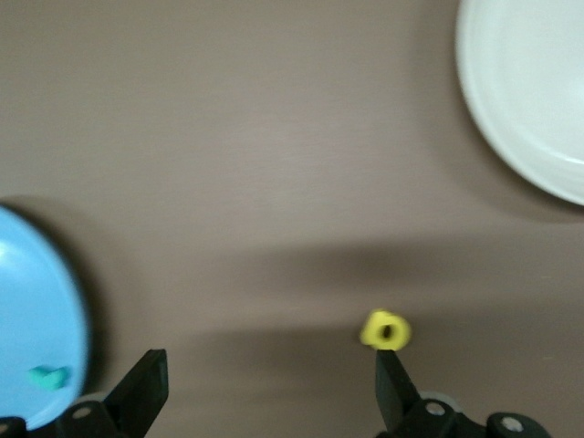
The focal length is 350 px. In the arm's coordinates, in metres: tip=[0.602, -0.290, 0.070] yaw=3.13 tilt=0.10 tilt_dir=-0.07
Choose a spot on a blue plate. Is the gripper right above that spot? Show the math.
Blue plate: pixel (43, 323)
Where the gripper would land: (292, 304)
Error right in the image: about -0.182 m
Error up in the image: about -0.015 m
Image right, in the arm's axes = (cos(yaw), sin(yaw)) = (cos(3.13), sin(3.13)) = (-1.000, 0.012)
Image up, in the arm's axes = (-sin(yaw), cos(yaw)) = (-0.012, -1.000)
Move = error right * image right + error up * image up = -0.182 * (-1.000, 0.012) + (-0.015) * (-0.012, -1.000) = (0.182, 0.013) m
Target = tip + move = (0.602, -0.290) + (0.182, 0.013) = (0.784, -0.277) m
Length of the move = sqrt(0.182^2 + 0.013^2) = 0.182 m
Lined up (within 0.02 m)? 0.182 >= 0.02, so no
